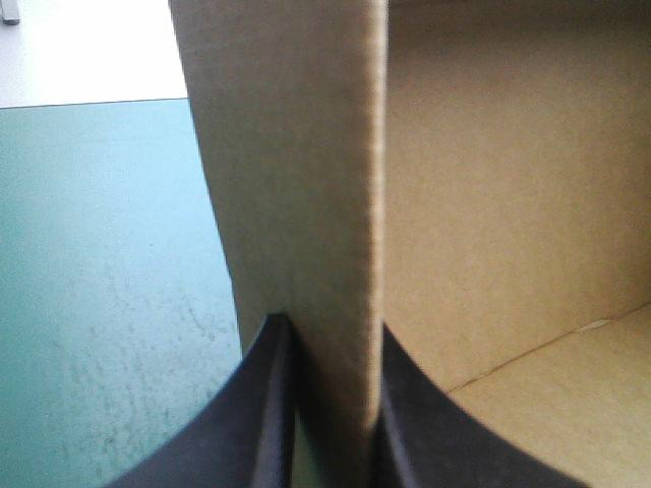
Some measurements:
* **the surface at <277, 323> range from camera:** 4.3 in
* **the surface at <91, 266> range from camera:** 16.1 in
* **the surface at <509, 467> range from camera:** 2.4 in
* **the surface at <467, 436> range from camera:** 2.7 in
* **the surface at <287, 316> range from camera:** 4.5 in
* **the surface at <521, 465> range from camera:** 2.4 in
